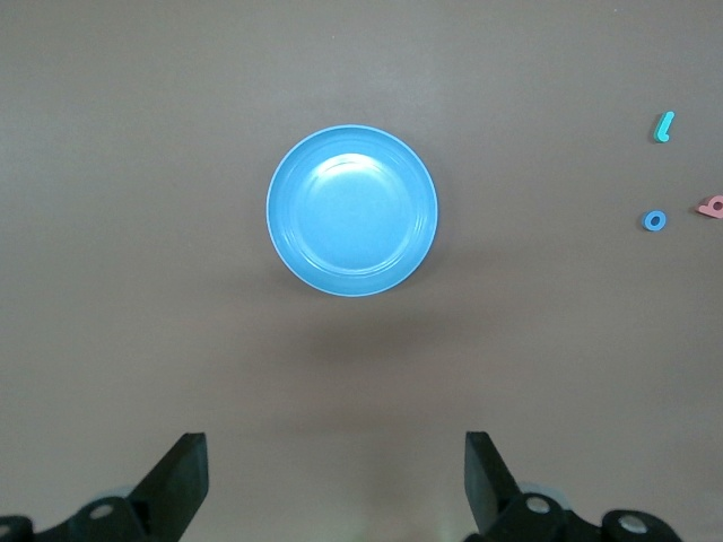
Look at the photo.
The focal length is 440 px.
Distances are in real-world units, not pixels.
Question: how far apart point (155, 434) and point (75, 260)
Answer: about 255 mm

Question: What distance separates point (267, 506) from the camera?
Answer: about 624 mm

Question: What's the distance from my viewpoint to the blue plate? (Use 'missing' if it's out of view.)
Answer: about 520 mm

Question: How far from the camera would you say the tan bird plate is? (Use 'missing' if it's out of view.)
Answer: missing

